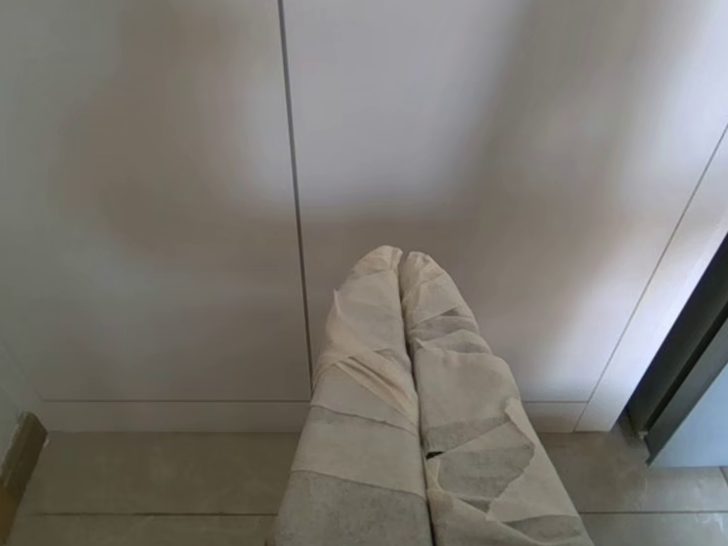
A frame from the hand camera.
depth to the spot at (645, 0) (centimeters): 61.8
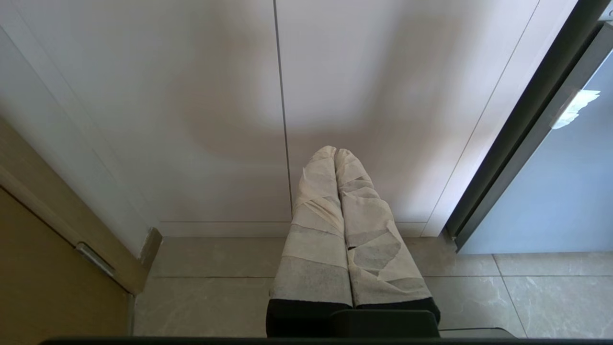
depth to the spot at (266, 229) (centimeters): 112.8
